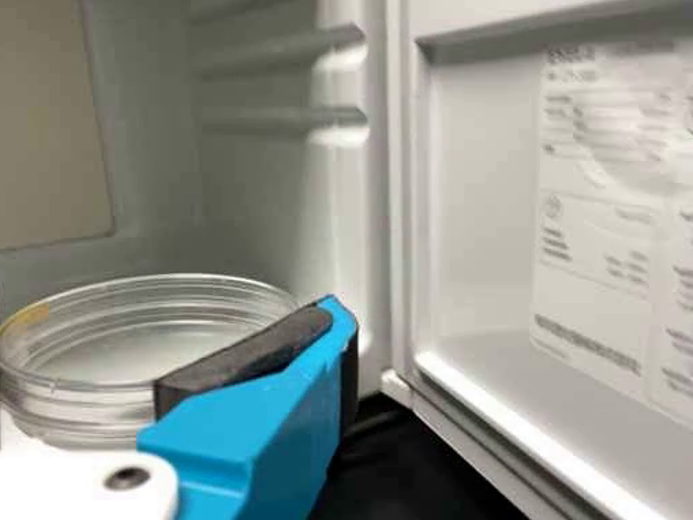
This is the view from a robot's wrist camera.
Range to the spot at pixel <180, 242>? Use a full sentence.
The image puts the spot at pixel <180, 242> at a depth of 61.9 cm.
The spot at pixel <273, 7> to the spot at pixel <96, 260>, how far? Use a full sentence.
Between the spot at pixel <273, 7> and the spot at pixel <96, 260>, the distance is 29.7 cm.
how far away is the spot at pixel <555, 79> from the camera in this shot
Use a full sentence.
The range from the camera to the spot at pixel <555, 79> is 24.0 cm.
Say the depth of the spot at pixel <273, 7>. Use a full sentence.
In camera coordinates, the spot at pixel <273, 7> has a depth of 44.1 cm.
